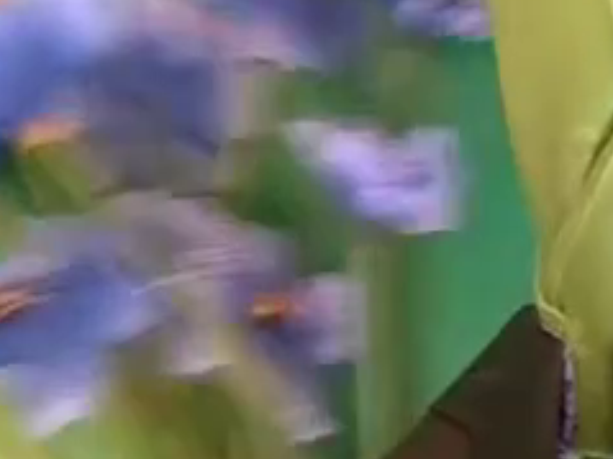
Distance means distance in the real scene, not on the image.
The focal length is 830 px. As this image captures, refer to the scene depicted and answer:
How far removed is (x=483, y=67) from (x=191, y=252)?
2.56 inches

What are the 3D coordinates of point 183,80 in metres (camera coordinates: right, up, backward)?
(-0.022, 0.027, -0.161)

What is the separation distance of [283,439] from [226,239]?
1.59 inches

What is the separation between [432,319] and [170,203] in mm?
54

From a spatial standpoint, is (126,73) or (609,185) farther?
(126,73)

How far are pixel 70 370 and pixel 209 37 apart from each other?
0.07 meters

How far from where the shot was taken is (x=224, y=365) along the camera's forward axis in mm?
166

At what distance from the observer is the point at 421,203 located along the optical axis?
6.28 inches

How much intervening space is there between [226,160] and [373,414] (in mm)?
57

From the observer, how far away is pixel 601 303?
0.10 meters

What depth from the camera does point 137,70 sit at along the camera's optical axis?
0.16 meters

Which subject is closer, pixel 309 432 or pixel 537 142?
pixel 537 142

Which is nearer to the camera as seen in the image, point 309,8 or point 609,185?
point 609,185

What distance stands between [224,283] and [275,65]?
1.66 inches

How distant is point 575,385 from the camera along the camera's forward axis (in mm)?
96

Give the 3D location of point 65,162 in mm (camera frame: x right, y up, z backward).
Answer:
(-42, 12, -165)

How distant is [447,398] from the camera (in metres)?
0.08

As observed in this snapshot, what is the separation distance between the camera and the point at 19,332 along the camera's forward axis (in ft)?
0.56

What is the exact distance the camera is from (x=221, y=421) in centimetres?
16.8

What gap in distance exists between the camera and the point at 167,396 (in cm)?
16.8

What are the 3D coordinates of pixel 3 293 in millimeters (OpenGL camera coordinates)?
(-54, -12, -170)
